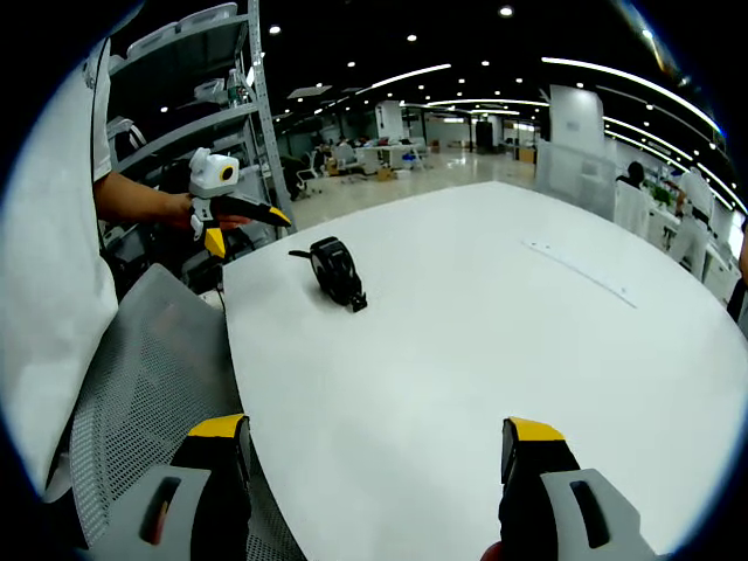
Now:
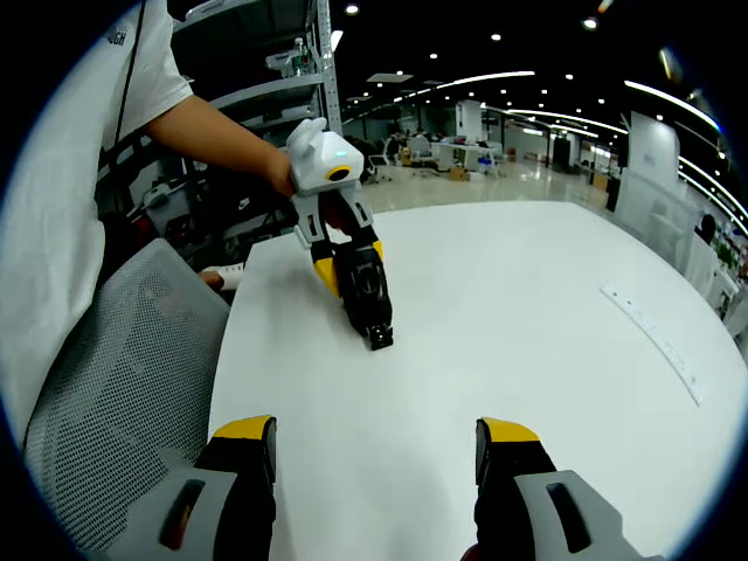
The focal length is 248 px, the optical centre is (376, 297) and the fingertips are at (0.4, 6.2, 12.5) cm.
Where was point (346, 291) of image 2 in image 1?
[326, 274]
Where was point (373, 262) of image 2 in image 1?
[342, 250]
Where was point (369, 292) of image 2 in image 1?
[345, 269]
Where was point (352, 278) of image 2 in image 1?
[329, 263]
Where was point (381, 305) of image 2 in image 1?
[353, 280]
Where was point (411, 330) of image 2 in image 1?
[376, 316]
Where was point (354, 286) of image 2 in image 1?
[332, 268]
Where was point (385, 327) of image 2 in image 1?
[359, 294]
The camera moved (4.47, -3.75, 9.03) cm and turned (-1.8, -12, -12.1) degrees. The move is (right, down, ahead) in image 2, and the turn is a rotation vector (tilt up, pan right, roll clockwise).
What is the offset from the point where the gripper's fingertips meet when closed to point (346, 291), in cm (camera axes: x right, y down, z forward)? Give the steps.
Match in image 1: (326, 274)
Lens distortion: small
Corrected for the turn = (326, 274) rotated by (1.8, 12, 12.1) degrees = (385, 262)
Disparity in x = 385 - 346 = 39 px
Pixels from centre = 385 - 376 = 9 px
Depth = (focal length * move right - pixels from centre * move ahead) / disparity = (248 * 4.47 - 9 * 9.03) / 39 = (1108.56 - 81.27) / 39 = 1027.29 / 39 = 26.3 cm
Right of the camera = (x - centre x) * depth / focal length = (346 - 376) * 26.3 / 248 = -3.2 cm
Down from the camera = (y - centre y) * depth / focal length = (291 - 297) * 26.3 / 248 = -0.6 cm
From the fingertips = (right, down, depth) - fingertips = (-3.2, -0.6, 26.3) - (0.4, 6.2, 12.5) = (-3.6, -6.8, 13.8) cm
If I closed now, would that point be between the fingertips? no
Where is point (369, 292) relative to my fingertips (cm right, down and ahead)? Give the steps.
Match in image 1: (345, 269)
Lens distortion: small
Corrected for the turn = (345, 269) rotated by (1.8, 12, 12.1) degrees = (404, 261)
Disparity in x = 404 - 369 = 35 px
Pixels from centre = 404 - 376 = 28 px
Depth = (focal length * move right - pixels from centre * move ahead) / disparity = (248 * 4.47 - 28 * 9.03) / 35 = (1108.56 - 252.84) / 35 = 855.72 / 35 = 24.4 cm
Right of the camera = (x - centre x) * depth / focal length = (369 - 376) * 24.4 / 248 = -0.7 cm
Down from the camera = (y - centre y) * depth / focal length = (292 - 297) * 24.4 / 248 = -0.5 cm
From the fingertips = (right, down, depth) - fingertips = (-0.7, -0.5, 24.4) - (0.4, 6.2, 12.5) = (-1.1, -6.7, 11.9) cm
If I closed now, would that point be between the fingertips? no
